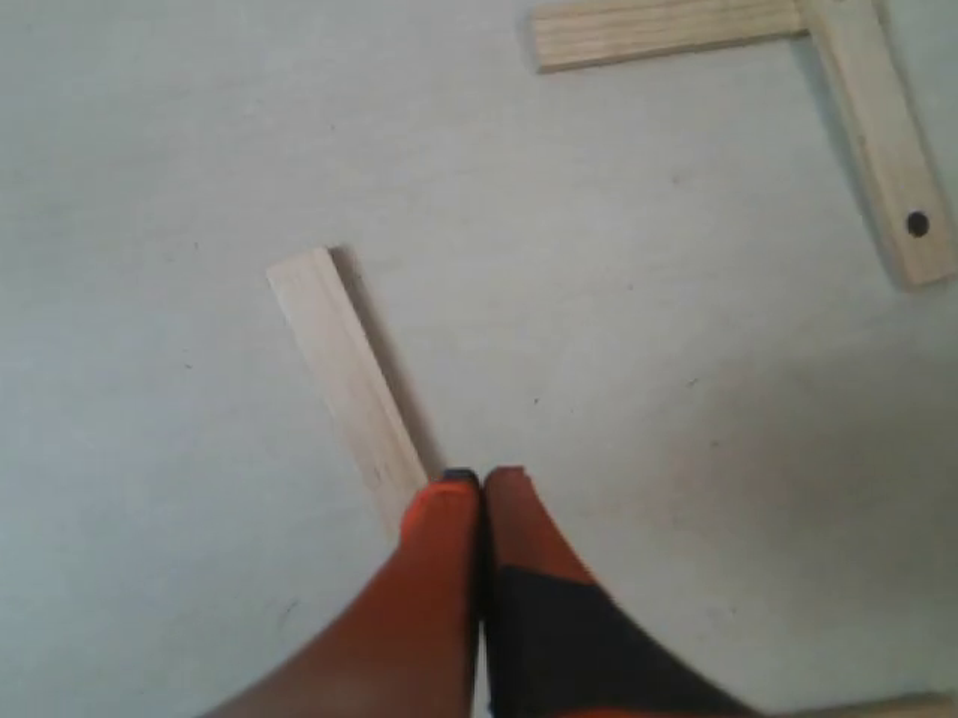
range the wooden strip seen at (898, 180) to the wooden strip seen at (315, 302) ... 6.9 inches
